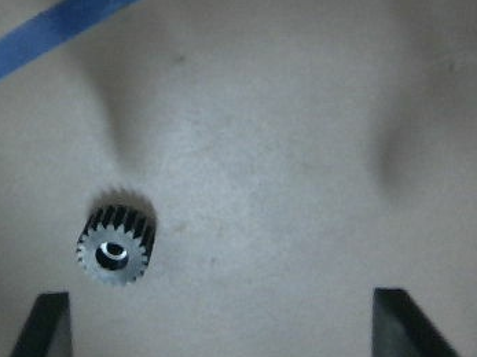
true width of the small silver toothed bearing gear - 0.021 metres
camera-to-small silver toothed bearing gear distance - 0.190 metres
